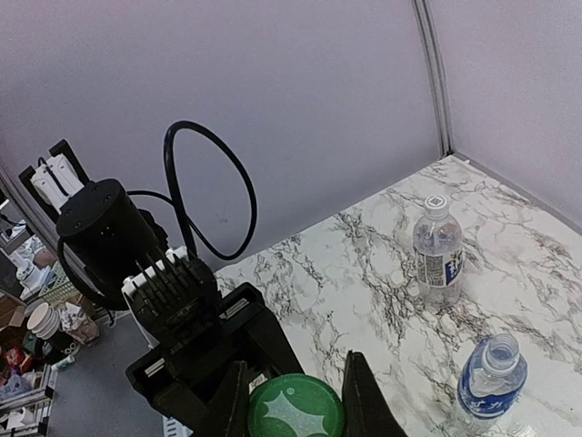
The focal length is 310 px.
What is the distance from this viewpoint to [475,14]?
1.509 feet

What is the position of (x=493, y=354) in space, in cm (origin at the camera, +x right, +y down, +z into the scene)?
(16.4, 10.8, 19.0)

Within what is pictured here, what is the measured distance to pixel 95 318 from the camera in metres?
0.739

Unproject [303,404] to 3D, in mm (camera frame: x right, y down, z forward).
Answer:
(6, 53, 78)

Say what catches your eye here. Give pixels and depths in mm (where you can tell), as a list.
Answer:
- white-label bottle [437, 249]: 368 mm
- black cable [170, 171]

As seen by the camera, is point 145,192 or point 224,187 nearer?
point 145,192

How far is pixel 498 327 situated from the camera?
37.5cm

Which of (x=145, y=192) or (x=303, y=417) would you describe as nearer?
(x=303, y=417)

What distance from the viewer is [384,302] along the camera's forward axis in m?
0.499

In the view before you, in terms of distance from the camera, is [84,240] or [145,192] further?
[145,192]

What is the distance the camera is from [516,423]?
25.8 centimetres

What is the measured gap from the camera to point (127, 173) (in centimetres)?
60.7

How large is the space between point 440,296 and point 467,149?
1.599 ft

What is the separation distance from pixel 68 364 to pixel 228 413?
2.808 feet

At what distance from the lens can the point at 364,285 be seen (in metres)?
0.544

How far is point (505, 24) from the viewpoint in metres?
0.404

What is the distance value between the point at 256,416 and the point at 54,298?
1023mm

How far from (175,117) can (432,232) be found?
1.673 ft
